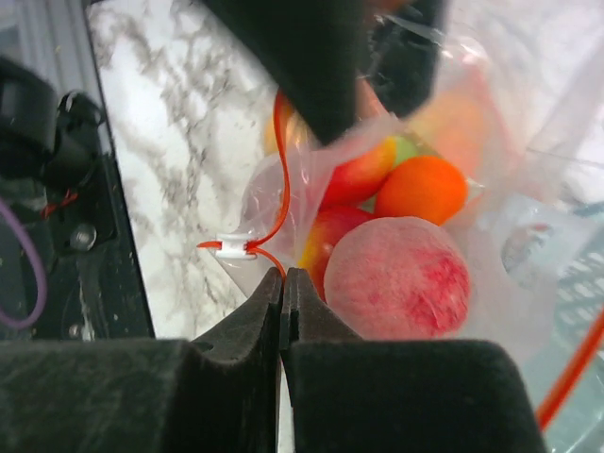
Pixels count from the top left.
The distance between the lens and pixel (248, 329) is 85 mm.
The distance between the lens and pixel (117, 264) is 403 mm.
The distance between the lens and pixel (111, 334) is 384 mm.
